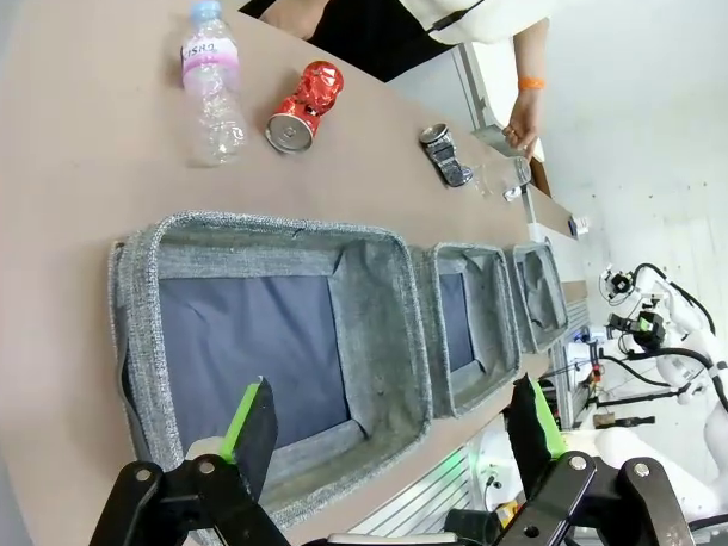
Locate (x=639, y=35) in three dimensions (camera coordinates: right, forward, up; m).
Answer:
(1.754, 2.064, 1.532)

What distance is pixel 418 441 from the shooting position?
41.1cm

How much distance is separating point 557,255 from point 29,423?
2.368 m

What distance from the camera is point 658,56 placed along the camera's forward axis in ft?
7.271

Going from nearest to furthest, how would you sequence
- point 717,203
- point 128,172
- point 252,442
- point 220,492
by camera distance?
point 220,492 → point 252,442 → point 128,172 → point 717,203

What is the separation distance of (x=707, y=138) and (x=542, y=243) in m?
3.052

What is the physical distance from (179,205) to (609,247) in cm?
362.3

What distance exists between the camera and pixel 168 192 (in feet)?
1.107

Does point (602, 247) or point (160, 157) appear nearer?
point (160, 157)

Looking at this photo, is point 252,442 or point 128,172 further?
point 128,172

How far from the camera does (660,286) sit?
1653mm

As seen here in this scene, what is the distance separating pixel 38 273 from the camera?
241mm

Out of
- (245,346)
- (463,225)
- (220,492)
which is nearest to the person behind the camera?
(220,492)

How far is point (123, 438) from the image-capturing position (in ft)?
0.881

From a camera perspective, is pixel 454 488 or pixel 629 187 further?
pixel 629 187

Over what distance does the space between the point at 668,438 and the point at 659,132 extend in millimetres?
2616

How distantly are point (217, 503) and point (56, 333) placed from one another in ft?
0.794

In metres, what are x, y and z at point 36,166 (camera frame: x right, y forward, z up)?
(-0.240, 0.245, 0.079)

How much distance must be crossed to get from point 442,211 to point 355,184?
24.1 centimetres

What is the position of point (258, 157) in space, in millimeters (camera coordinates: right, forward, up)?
(-109, 426, 119)

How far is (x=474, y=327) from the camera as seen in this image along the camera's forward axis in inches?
28.95

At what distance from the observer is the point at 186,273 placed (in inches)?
13.02

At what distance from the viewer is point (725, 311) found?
8.482ft
